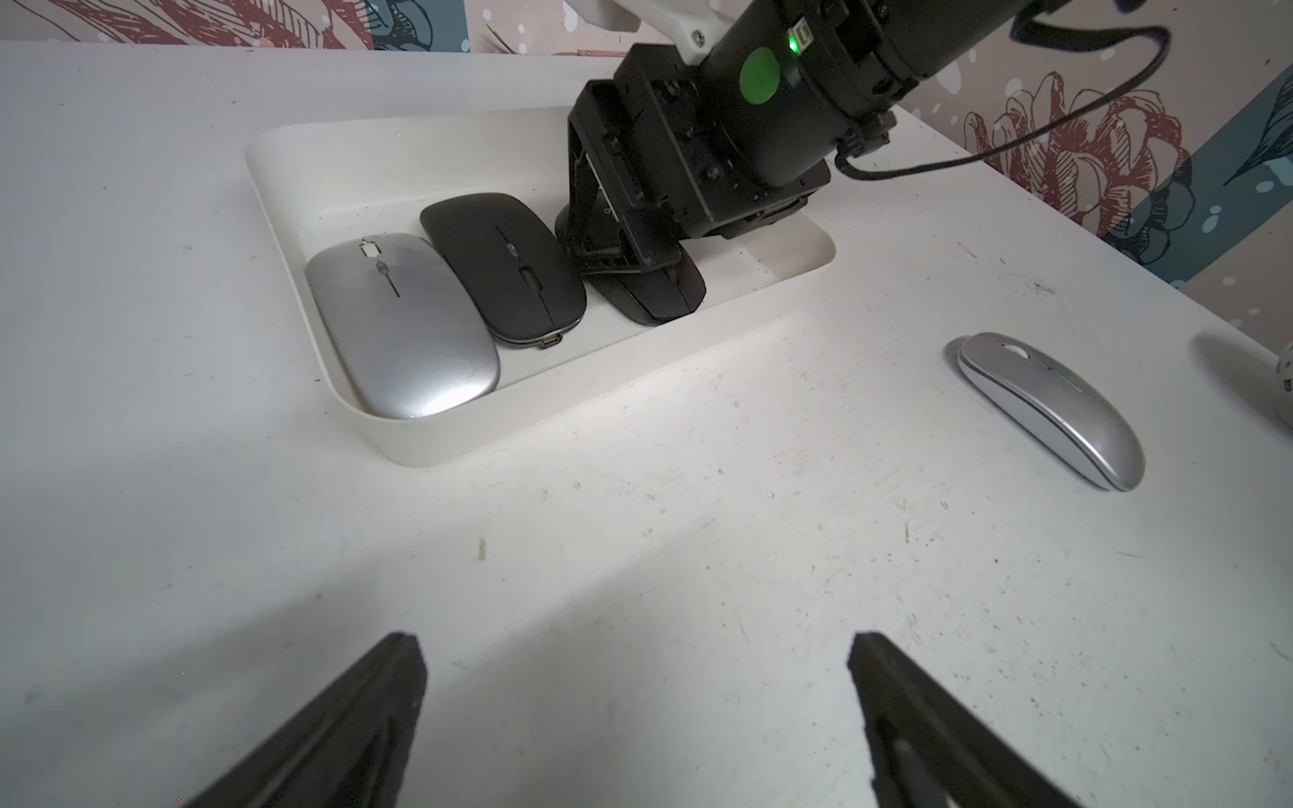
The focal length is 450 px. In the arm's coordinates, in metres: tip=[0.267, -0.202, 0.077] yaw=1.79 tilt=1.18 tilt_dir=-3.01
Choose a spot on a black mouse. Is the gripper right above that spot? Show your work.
Black mouse: pixel (495, 242)
Going straight down, the gripper lands at: (594, 704)
Error right in the image ≈ -0.065 m
Error up in the image ≈ 0.181 m
Image right, in the arm's axes = (cos(yaw), sin(yaw)) = (cos(1.79), sin(1.79)) = (-0.217, 0.976)
Image up, in the arm's axes = (-sin(yaw), cos(yaw)) = (-0.976, -0.217)
Move = error right · image right + error up · image up = -0.065 · (-0.217, 0.976) + 0.181 · (-0.976, -0.217) = (-0.163, -0.103) m
New position = tip + move = (0.267, -0.202) + (-0.163, -0.103) = (0.104, -0.305) m
Distance to move = √((-0.163)² + (-0.103)²) = 0.193 m
Lined up (within 0.02 m)? 0.193 ≥ 0.02, so no
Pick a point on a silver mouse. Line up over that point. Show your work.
Silver mouse: pixel (1034, 388)
Going straight down, the gripper lands at: (594, 704)
Error right in the image ≈ 0.251 m
Error up in the image ≈ 0.152 m
Image right, in the arm's axes = (cos(yaw), sin(yaw)) = (cos(1.79), sin(1.79)) = (-0.217, 0.976)
Image up, in the arm's axes = (-sin(yaw), cos(yaw)) = (-0.976, -0.217)
Move = error right · image right + error up · image up = 0.251 · (-0.217, 0.976) + 0.152 · (-0.976, -0.217) = (-0.203, 0.212) m
New position = tip + move = (0.267, -0.202) + (-0.203, 0.212) = (0.064, 0.010) m
Distance to move = √((-0.203)² + 0.212²) = 0.294 m
Lined up to begin with (within 0.02 m)? 0.294 ≥ 0.02, so no
